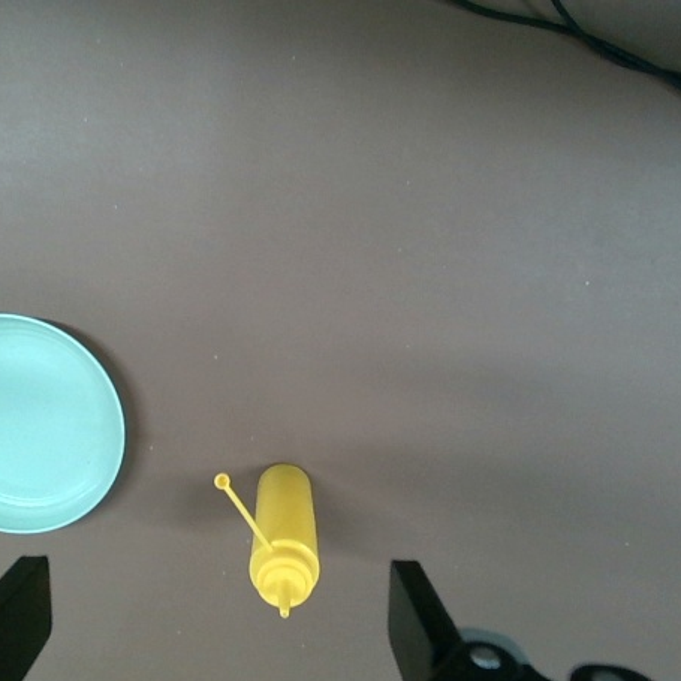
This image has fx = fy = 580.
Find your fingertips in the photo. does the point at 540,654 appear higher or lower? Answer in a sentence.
The point at 540,654 is lower in the photo.
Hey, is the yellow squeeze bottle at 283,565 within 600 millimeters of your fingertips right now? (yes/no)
Yes
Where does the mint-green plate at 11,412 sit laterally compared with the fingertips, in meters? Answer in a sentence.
The left/right gap between the gripper fingers and the mint-green plate at 11,412 measures 0.21 meters left.
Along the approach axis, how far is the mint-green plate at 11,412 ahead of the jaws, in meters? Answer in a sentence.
The axial distance from the jaws to the mint-green plate at 11,412 is 0.35 meters.
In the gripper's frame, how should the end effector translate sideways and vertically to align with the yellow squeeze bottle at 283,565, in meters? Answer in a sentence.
The alignment correction needed for the yellow squeeze bottle at 283,565 in gripper coordinates is 0.03 meters right and 0.10 meters down.
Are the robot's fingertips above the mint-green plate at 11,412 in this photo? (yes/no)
No.
